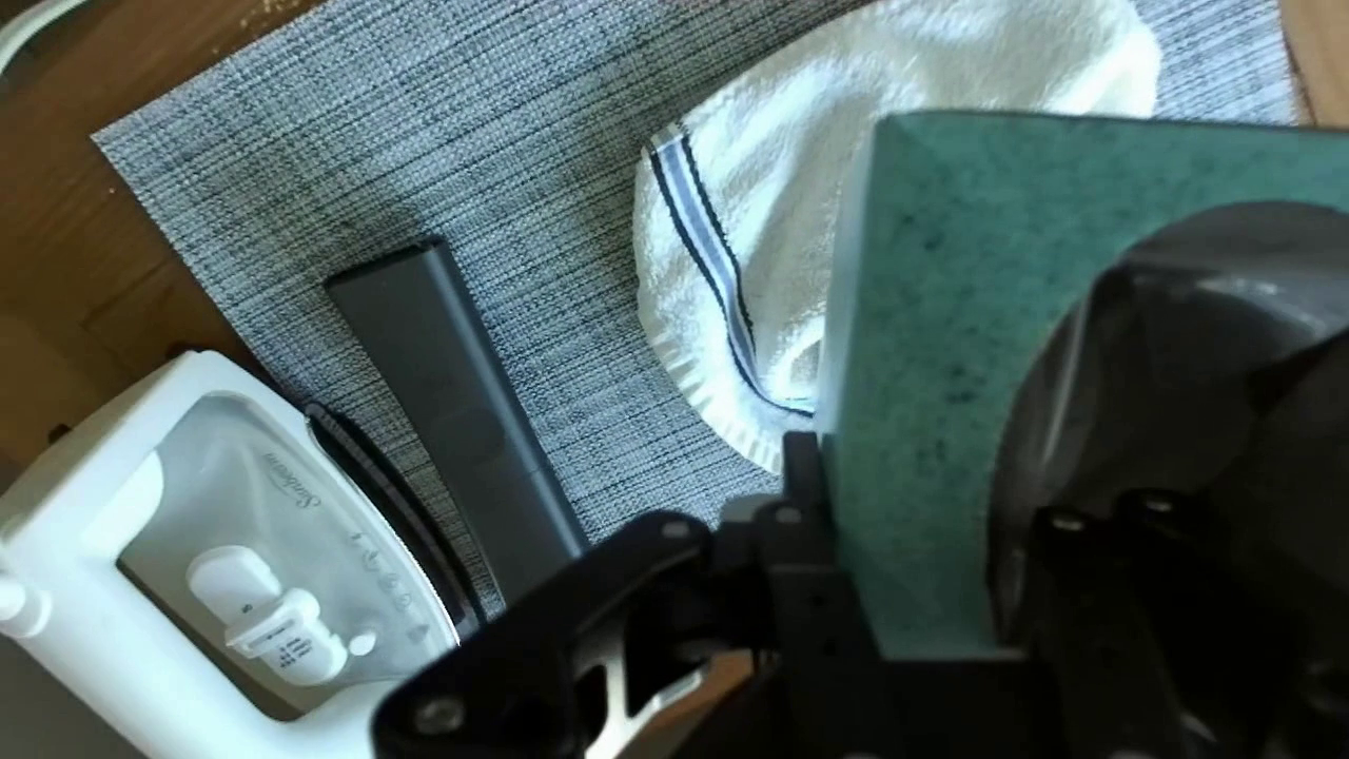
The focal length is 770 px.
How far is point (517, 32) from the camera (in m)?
0.30
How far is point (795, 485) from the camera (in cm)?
14.1
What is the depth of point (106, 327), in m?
0.35
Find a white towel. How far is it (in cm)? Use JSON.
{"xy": [742, 170], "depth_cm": 31.2}
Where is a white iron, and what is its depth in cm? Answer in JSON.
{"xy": [217, 597], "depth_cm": 32.5}
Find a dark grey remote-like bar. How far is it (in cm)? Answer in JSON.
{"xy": [405, 302], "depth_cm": 31.5}
